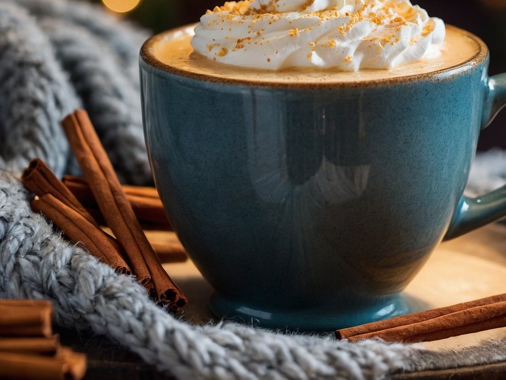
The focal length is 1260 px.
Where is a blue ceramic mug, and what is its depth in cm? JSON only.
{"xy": [328, 178], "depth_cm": 34.5}
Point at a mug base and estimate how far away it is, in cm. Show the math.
Position in the image: (311, 314)
Edges: (215, 314), (419, 310)
Size in the image = √((419 − 215)² + (314 − 310)²) = 204 px
Physical size ≈ 6.1 cm
Distance from the camera = focal length × physical size ÷ size in the image = 1260 × 6.1 ÷ 204 = 37.7 cm
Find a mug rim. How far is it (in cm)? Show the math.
Position in the image: (377, 81)
Edges: (140, 60), (483, 60)
Size in the image = 483 − 140 = 343 px
Physical size ≈ 9.6 cm
Distance from the camera = focal length × physical size ÷ size in the image = 1260 × 9.6 ÷ 343 = 35.3 cm
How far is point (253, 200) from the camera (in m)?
0.351
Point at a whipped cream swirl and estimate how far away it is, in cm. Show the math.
Position in the image: (318, 26)
Edges: (197, 26), (443, 28)
Size in the image = √((443 − 197)² + (28 − 26)²) = 246 px
Physical size ≈ 7.1 cm
Distance from the camera = focal length × physical size ÷ size in the image = 1260 × 7.1 ÷ 246 = 36.4 cm
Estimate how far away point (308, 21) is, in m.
0.363
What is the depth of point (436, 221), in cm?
37.0
